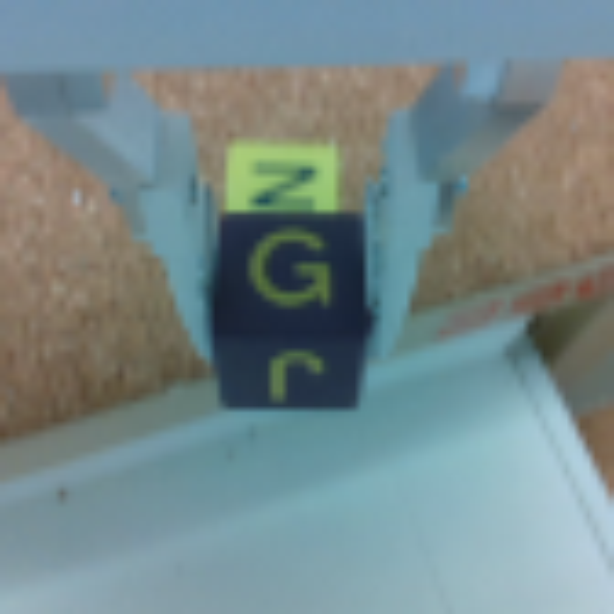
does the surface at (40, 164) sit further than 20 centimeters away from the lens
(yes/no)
yes

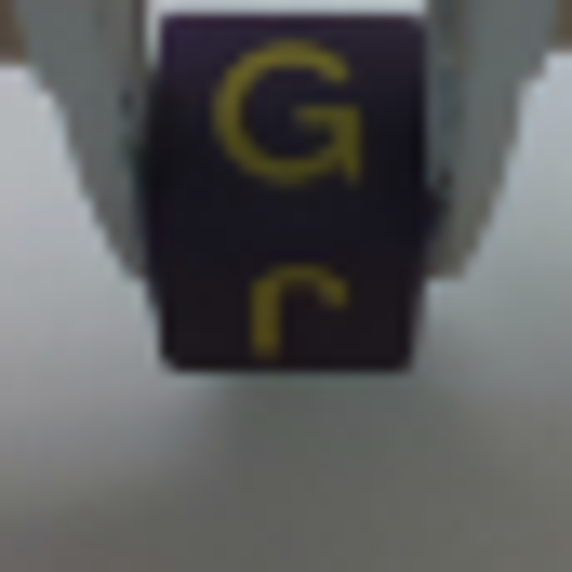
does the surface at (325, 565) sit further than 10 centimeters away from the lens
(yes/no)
yes

